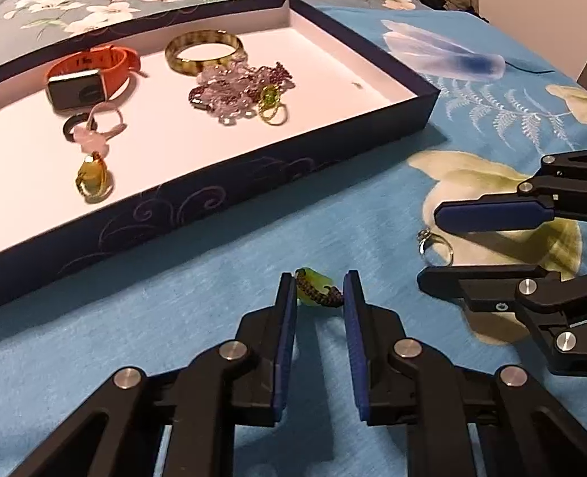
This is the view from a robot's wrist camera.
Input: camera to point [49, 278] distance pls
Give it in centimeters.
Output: 12cm
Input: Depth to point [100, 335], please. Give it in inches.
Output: 5in
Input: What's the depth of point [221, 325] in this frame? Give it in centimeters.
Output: 13cm
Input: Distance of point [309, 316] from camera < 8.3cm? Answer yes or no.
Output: no
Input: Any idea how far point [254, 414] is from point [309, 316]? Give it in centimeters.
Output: 7cm
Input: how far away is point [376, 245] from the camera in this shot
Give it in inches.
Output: 6in
